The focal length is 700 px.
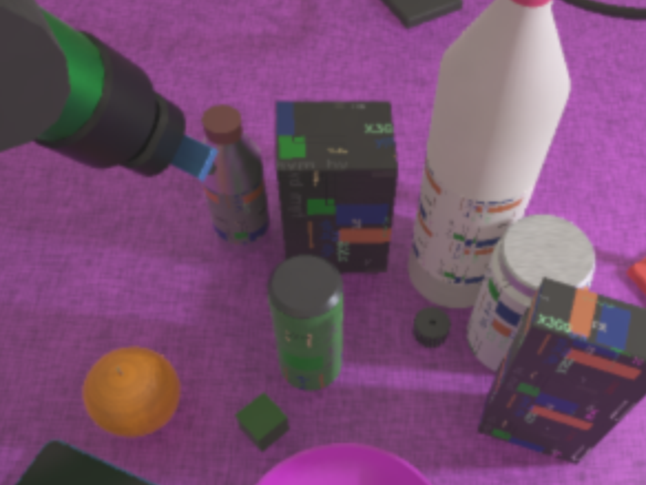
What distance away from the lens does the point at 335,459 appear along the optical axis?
1.737ft

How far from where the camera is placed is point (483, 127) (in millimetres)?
456

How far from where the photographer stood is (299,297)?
489 millimetres

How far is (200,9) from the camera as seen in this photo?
0.872 meters

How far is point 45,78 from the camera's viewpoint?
15.05 inches
